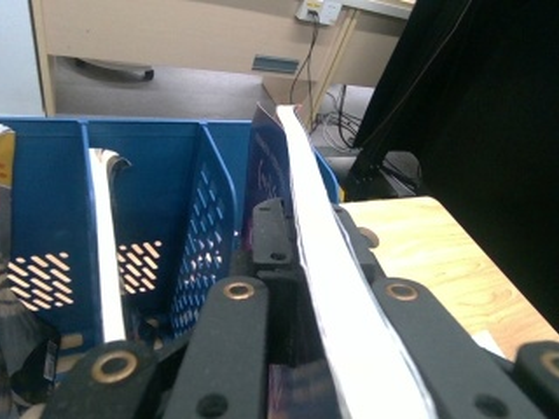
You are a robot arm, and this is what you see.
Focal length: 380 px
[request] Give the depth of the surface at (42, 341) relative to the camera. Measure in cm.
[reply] 35.5
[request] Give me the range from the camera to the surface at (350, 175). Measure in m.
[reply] 1.885
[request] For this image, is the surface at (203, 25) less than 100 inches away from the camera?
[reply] Yes.
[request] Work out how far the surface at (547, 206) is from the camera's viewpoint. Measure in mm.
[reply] 1343
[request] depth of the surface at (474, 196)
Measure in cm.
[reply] 161.2
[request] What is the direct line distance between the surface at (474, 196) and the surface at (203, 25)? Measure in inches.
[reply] 50.5
